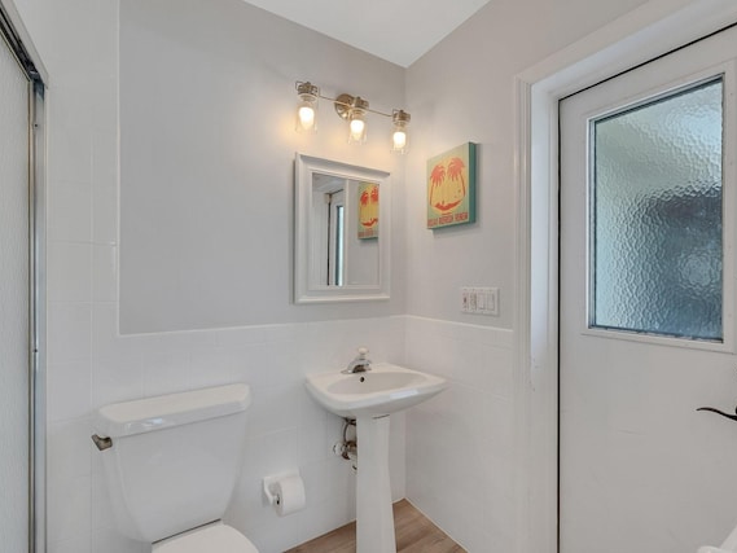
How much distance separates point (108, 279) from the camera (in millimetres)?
1282

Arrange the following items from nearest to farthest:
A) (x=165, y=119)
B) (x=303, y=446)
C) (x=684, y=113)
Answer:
1. (x=684, y=113)
2. (x=165, y=119)
3. (x=303, y=446)

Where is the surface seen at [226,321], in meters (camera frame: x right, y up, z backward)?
(-0.59, -0.19, -1.51)

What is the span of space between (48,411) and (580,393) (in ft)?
6.14

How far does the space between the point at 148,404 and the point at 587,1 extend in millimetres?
2019

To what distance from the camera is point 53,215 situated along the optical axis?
3.95 ft

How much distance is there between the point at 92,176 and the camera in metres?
1.26

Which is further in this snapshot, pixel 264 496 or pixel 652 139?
pixel 264 496

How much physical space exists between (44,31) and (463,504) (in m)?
2.42

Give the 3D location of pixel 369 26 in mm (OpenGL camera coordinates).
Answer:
(6, 1176, -1698)

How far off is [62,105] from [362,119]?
114cm

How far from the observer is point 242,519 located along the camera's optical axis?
1.51 metres

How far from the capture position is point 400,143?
6.15ft

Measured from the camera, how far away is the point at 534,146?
54.4 inches

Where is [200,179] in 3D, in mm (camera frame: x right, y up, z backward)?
(-676, 390, -1450)

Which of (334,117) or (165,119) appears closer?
(165,119)

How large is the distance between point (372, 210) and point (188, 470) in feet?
4.46

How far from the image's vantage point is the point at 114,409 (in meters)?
1.21

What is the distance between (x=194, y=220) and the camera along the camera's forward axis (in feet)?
4.73

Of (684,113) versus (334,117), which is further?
(334,117)

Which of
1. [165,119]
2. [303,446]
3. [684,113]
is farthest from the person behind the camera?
[303,446]

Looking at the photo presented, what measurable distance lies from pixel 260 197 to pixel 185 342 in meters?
0.67

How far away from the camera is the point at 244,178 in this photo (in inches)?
60.8
